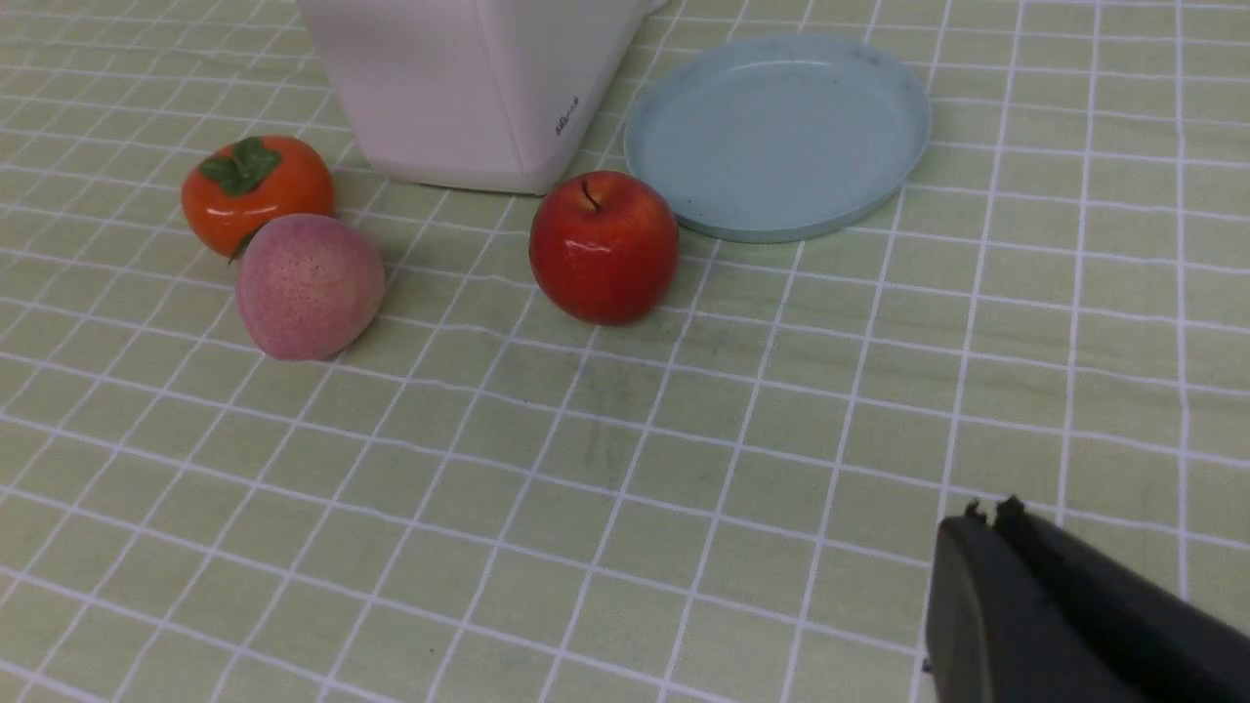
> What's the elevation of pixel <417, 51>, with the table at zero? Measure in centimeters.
Its height is 11.4 centimeters.
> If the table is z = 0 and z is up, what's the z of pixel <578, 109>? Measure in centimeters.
Its height is 4.0 centimeters.
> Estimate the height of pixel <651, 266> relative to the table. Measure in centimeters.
It's 4.6 centimeters up.
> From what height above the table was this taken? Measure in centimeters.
The camera is at 36.2 centimeters.
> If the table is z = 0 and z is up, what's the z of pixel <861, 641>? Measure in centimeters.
Its height is 0.0 centimeters.
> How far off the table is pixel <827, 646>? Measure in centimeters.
It's 0.0 centimeters up.
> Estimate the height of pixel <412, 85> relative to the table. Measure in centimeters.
It's 9.3 centimeters up.
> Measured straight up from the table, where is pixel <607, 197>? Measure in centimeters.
It's 6.9 centimeters up.
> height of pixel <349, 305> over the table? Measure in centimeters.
It's 3.8 centimeters up.
